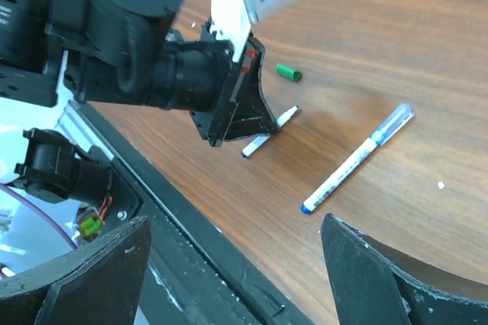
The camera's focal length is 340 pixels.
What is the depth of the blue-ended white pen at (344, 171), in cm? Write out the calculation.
True size ≈ 13.5 cm
Endpoints: (303, 213), (410, 107)
Apparent size = √((410 − 303)² + (213 − 107)²) = 151 px
Depth = focal length × true size / apparent size = 340 × 13.5 / 151 = 30.4 cm
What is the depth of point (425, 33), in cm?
31.7
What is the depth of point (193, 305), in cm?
38.8
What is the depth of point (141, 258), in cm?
13.3
